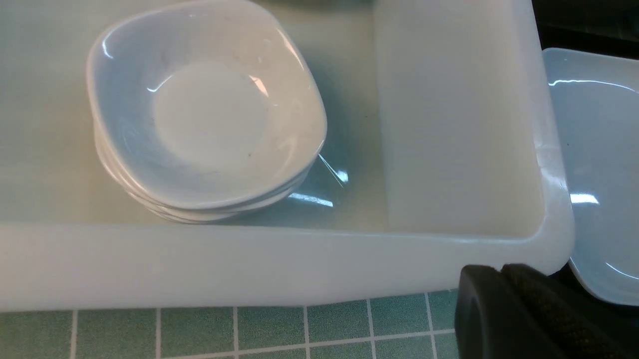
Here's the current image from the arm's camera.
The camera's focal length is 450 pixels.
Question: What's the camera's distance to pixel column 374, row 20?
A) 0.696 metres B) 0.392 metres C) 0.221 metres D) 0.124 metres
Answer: B

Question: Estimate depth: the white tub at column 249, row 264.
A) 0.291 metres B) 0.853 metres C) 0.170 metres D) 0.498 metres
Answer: C

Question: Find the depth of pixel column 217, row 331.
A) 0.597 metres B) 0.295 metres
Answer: B

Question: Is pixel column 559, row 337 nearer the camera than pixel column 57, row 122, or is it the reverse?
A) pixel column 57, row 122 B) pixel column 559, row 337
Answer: B

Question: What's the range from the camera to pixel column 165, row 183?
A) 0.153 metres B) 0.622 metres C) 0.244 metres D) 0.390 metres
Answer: C

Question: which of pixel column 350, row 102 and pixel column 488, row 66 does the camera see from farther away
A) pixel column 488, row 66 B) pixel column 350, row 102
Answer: B

